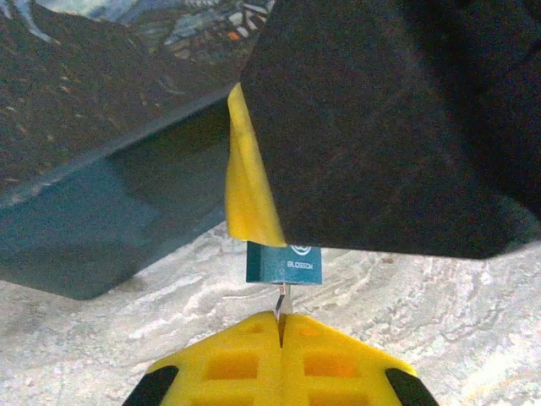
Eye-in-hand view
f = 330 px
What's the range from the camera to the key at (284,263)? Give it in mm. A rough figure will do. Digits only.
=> 84
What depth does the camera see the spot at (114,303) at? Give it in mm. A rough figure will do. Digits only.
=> 123
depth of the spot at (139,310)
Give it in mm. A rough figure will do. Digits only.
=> 122
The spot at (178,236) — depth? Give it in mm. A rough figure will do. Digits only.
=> 119
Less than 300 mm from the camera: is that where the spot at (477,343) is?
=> yes
